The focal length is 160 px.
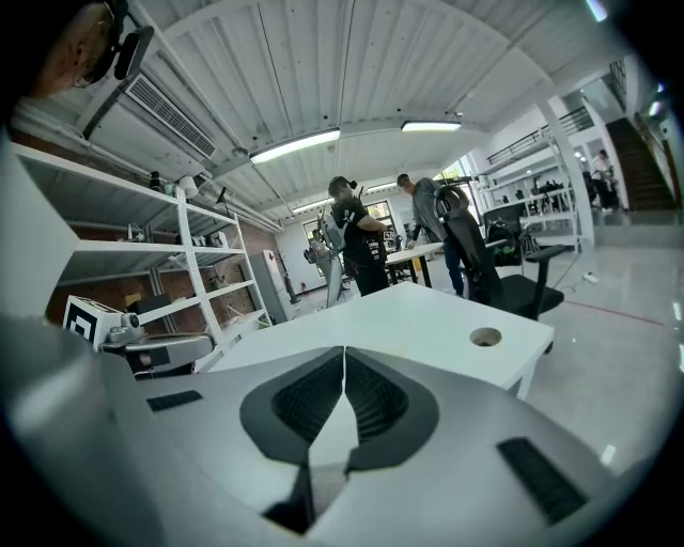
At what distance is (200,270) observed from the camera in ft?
5.83

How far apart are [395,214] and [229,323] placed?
5384 mm

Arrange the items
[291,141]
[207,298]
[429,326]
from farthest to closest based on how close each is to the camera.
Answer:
[291,141] > [207,298] > [429,326]

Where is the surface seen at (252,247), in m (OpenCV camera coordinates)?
(-2.411, -0.611, 3.895)

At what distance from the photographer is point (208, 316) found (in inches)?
42.06

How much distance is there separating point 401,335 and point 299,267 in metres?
5.08

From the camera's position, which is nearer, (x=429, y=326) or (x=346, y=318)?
(x=429, y=326)

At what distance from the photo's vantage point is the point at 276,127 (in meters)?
1.66

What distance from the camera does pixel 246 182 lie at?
263.3cm

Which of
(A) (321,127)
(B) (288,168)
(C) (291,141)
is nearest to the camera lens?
(C) (291,141)

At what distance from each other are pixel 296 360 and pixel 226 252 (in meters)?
1.82

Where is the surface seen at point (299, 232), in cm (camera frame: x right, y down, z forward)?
(-146.1, -125.7, 512.3)

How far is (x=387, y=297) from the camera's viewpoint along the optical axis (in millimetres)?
623

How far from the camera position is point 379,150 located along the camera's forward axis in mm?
2915

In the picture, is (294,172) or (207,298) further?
(294,172)

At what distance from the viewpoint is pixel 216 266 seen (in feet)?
6.88

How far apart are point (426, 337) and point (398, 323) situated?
10.6 centimetres

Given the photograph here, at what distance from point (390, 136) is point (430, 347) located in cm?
356.3

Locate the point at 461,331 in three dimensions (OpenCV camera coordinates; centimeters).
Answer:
(23.3, 12.2, 26.8)

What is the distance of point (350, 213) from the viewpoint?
1189 millimetres

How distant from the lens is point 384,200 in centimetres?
514.3

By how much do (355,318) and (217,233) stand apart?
1982 millimetres
